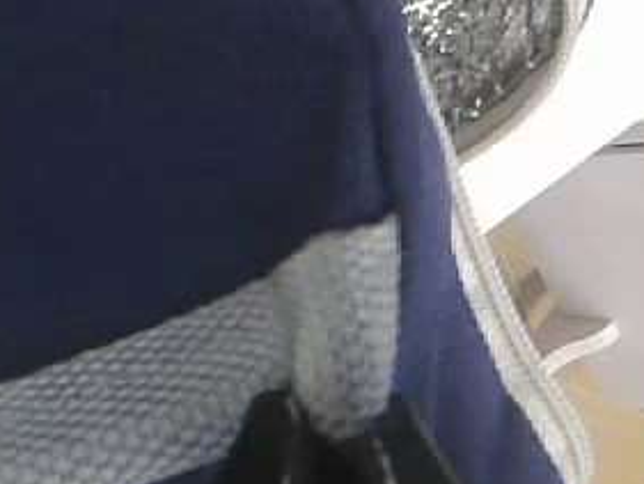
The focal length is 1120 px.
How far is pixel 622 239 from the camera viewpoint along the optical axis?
131.8cm

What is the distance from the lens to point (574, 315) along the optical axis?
59.05 inches

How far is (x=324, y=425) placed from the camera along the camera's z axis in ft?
0.355

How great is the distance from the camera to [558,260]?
144.5cm

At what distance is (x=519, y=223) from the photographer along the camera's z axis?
145.7 centimetres

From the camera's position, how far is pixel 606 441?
1667 millimetres

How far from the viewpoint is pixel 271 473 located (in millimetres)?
97
